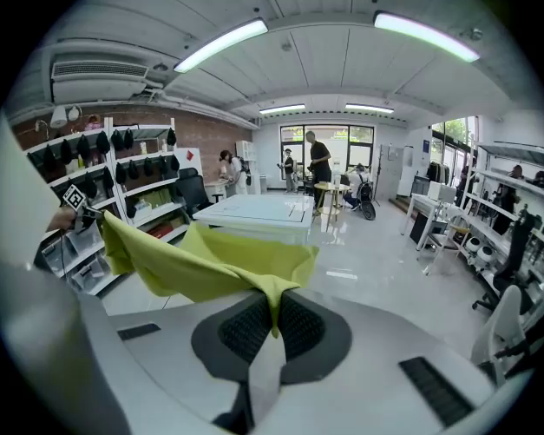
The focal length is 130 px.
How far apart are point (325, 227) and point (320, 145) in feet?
7.494

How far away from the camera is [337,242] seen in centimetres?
269.7

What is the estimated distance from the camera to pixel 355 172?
3972mm

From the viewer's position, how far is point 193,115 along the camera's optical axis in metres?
3.453

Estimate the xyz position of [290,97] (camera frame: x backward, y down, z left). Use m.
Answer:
(-3.682, -4.132, -0.639)

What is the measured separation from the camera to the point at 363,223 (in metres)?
3.448

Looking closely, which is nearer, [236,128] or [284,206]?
[284,206]

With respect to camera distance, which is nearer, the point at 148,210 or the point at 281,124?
the point at 148,210

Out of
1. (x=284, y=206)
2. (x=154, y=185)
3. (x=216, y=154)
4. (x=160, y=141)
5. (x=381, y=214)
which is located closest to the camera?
(x=284, y=206)

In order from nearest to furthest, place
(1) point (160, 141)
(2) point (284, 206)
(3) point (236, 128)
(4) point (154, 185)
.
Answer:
1. (2) point (284, 206)
2. (4) point (154, 185)
3. (1) point (160, 141)
4. (3) point (236, 128)

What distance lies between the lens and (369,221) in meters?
3.518

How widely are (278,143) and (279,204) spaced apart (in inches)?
287.14

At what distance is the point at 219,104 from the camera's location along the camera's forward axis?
4.144 metres

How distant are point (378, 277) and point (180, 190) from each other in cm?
400.6

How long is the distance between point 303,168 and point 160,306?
8.256 meters

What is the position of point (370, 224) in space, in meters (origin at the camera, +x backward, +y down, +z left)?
(-3.373, 0.188, -2.857)

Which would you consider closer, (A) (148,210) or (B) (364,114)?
(A) (148,210)

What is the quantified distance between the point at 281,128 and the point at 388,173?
620.3 centimetres

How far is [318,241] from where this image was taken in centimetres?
276.1

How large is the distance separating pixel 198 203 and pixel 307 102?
5758 mm

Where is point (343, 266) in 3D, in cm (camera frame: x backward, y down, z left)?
(-204.9, 82.9, -122.5)

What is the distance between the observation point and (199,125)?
3.796m

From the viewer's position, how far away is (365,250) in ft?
7.719
